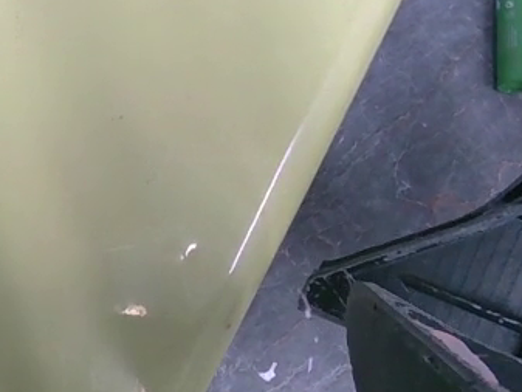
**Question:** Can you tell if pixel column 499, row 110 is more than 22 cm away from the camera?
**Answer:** Yes.

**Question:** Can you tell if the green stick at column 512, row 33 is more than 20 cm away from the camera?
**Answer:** Yes.

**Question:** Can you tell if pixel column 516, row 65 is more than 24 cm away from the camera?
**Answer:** Yes.

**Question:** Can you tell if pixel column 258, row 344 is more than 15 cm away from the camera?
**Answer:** Yes.

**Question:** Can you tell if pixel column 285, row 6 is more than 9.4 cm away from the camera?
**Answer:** Yes.

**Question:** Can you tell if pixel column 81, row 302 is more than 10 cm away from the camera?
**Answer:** Yes.

